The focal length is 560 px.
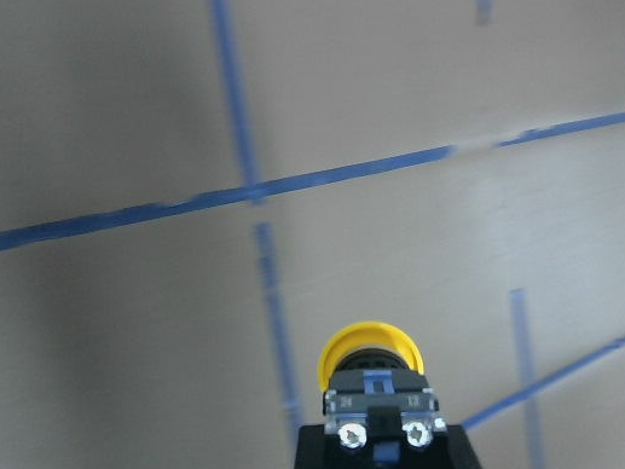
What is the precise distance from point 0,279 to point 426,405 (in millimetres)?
284

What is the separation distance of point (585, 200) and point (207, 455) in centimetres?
48.5

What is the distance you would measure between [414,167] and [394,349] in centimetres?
30.2

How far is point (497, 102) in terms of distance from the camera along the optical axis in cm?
55.9

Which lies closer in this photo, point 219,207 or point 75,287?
point 75,287

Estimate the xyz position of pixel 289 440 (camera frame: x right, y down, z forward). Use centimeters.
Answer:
(-1.8, 16.2, 43.6)

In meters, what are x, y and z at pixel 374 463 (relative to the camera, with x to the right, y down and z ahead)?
(0.015, 0.057, 0.137)

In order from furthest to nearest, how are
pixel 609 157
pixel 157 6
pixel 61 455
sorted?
pixel 609 157 → pixel 157 6 → pixel 61 455

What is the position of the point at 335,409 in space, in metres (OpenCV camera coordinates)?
(0.006, 0.047, 0.149)

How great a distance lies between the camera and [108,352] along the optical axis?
14.42 inches

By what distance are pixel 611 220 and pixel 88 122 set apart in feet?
1.844

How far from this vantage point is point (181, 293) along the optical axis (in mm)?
391

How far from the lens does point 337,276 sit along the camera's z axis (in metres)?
0.458

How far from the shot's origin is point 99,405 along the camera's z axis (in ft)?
1.193

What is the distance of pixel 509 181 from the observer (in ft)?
1.874

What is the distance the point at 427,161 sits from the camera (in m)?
0.506

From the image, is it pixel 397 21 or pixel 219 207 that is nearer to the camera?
pixel 219 207

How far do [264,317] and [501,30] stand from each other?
0.375 meters

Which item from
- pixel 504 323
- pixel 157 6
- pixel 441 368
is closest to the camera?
pixel 157 6

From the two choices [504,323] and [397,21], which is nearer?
[397,21]

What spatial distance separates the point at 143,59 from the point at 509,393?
1.536ft

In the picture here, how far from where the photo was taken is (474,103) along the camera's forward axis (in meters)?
0.541

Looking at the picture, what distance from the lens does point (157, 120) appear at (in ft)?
1.255
